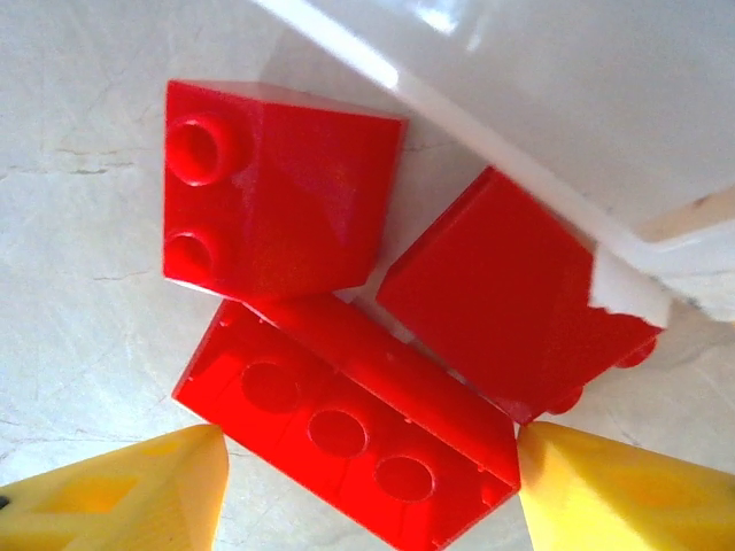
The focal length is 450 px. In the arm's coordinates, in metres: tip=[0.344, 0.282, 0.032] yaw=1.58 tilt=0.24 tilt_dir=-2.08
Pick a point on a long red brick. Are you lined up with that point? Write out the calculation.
Long red brick: at (345, 432)
Going straight down, the gripper lands at: (369, 447)
Gap right in the picture ≈ -0.004 m
Gap up in the picture ≈ 0.007 m
Picture right, in the arm's axes = (cos(yaw), sin(yaw)) = (cos(1.58), sin(1.58)) = (-0.009, 1.000)
Picture up, in the arm's axes = (-sin(yaw), cos(yaw)) = (-1.000, -0.009)
Move = gap right · picture right + gap up · picture up = -0.004 · (-0.009, 1.000) + 0.007 · (-1.000, -0.009) = (-0.007, -0.004) m
Goal = tip + move = (0.344, 0.282) + (-0.007, -0.004) = (0.337, 0.278) m
Length of the move = √((-0.007)² + (-0.004)²) = 0.008 m
Lined up (within 0.02 m)? 0.008 < 0.02, so yes
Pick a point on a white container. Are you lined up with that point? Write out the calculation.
White container: at (551, 92)
Going straight down, the gripper lands at: (369, 447)
Gap right in the picture ≈ 0.030 m
Gap up in the picture ≈ 0.068 m
Picture right, in the arm's axes = (cos(yaw), sin(yaw)) = (cos(1.58), sin(1.58)) = (-0.009, 1.000)
Picture up, in the arm's axes = (-sin(yaw), cos(yaw)) = (-1.000, -0.009)
Move = gap right · picture right + gap up · picture up = 0.030 · (-0.009, 1.000) + 0.068 · (-1.000, -0.009) = (-0.068, 0.029) m
Goal = tip + move = (0.344, 0.282) + (-0.068, 0.029) = (0.276, 0.311) m
Length of the move = √((-0.068)² + 0.029²) = 0.074 m
Lined up (within 0.02 m)? 0.074 ≥ 0.02, so no
